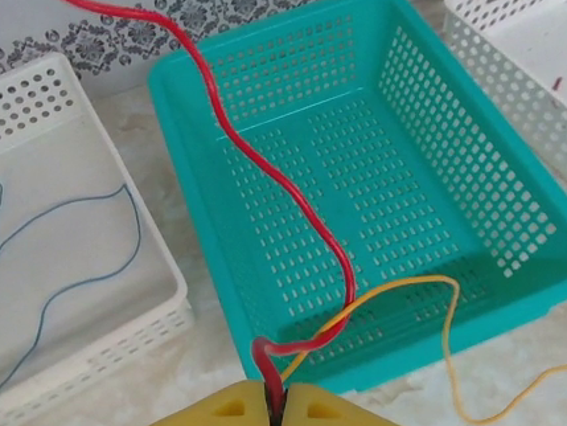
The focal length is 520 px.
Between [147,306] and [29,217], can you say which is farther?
[29,217]

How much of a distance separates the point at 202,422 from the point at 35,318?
1.535 feet

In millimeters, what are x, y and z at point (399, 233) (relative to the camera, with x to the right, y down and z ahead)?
(109, 19, 493)

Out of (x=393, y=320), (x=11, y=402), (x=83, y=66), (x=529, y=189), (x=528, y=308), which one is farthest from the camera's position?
(x=83, y=66)

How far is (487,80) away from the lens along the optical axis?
535mm

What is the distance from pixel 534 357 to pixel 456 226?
130 millimetres

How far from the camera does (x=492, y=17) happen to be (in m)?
0.591

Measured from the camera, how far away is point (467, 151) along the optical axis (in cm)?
45.9

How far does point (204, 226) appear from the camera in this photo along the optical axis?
39.7 cm

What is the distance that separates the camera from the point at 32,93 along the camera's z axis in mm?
561

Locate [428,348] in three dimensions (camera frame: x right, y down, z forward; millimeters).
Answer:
(94, 88, 336)

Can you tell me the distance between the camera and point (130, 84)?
2.044 feet

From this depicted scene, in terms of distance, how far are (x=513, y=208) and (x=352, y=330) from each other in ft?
0.546

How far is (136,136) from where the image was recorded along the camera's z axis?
58.7 centimetres

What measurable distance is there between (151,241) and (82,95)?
0.528 ft

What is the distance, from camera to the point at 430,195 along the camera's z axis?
0.509 metres

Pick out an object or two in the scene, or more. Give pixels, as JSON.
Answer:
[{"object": "orange wire", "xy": [455, 287]}, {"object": "long red wire", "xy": [217, 99]}, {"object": "thin blue wire", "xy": [57, 207]}]

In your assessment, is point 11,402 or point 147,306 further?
point 147,306
